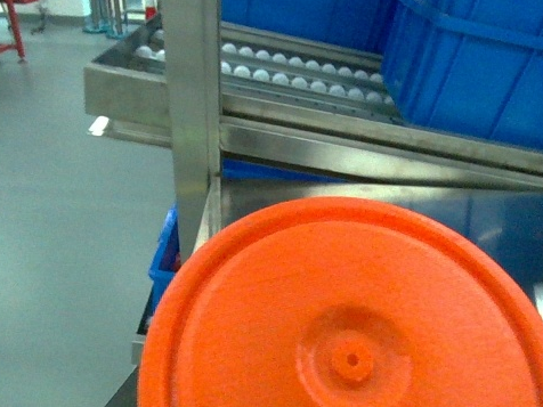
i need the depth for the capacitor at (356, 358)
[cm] 6.9
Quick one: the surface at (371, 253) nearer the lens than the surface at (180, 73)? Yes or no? Yes.
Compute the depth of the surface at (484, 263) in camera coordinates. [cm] 7.1
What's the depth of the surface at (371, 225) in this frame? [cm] 7.3
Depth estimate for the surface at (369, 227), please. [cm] 7.3
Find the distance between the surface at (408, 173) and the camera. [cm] 66.5
